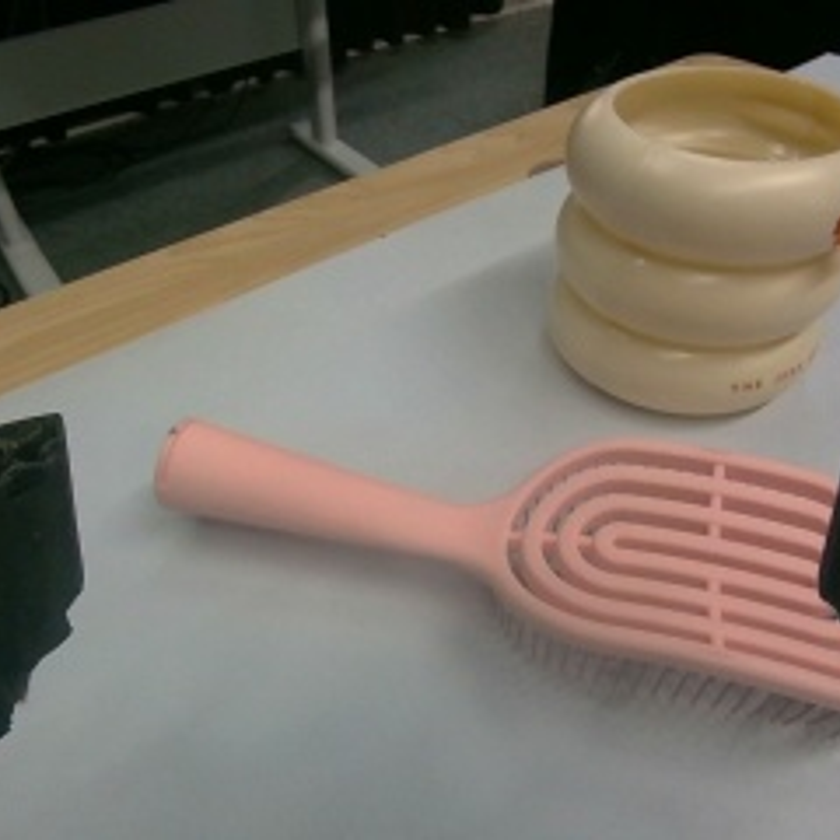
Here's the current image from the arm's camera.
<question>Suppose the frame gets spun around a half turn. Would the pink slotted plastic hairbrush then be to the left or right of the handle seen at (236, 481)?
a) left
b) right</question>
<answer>a) left</answer>
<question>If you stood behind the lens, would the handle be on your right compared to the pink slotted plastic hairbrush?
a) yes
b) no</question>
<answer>b) no</answer>
